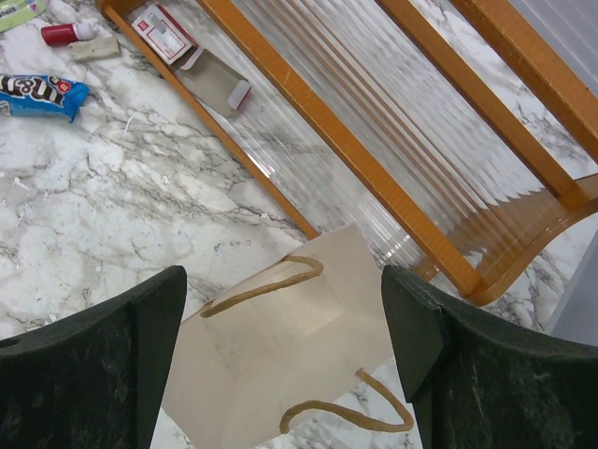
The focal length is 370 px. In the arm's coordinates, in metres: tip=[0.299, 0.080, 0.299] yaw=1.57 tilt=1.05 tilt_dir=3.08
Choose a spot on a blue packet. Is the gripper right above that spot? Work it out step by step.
Blue packet: pixel (25, 94)
Spot straight below the gripper: (272, 277)
Error right in the picture ~ -0.249 m
Error up in the picture ~ 0.195 m
Picture right, in the arm's axes = (cos(yaw), sin(yaw)) = (cos(1.57), sin(1.57)) = (0.001, 1.000)
Picture up, in the arm's axes = (-sin(yaw), cos(yaw)) = (-1.000, 0.001)
Move = error right * picture right + error up * picture up = -0.249 * (0.001, 1.000) + 0.195 * (-1.000, 0.001) = (-0.195, -0.249) m
New position = tip + move = (0.299, 0.080) + (-0.195, -0.249) = (0.104, -0.169) m
Length of the move = sqrt((-0.195)**2 + (-0.249)**2) = 0.316 m
Lined up (within 0.02 m)? 0.316 >= 0.02, so no
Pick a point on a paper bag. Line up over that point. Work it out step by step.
Paper bag: pixel (278, 345)
Spot straight below the gripper: (272, 277)
Error right in the picture ~ 0.021 m
Error up in the picture ~ -0.070 m
Picture right, in the arm's axes = (cos(yaw), sin(yaw)) = (cos(1.57), sin(1.57)) = (0.001, 1.000)
Picture up, in the arm's axes = (-sin(yaw), cos(yaw)) = (-1.000, 0.001)
Move = error right * picture right + error up * picture up = 0.021 * (0.001, 1.000) + (-0.070) * (-1.000, 0.001) = (0.070, 0.021) m
New position = tip + move = (0.299, 0.080) + (0.070, 0.021) = (0.369, 0.101) m
Length of the move = sqrt(0.070**2 + 0.021**2) = 0.073 m
Lined up already (within 0.02 m)? 0.073 >= 0.02, so no
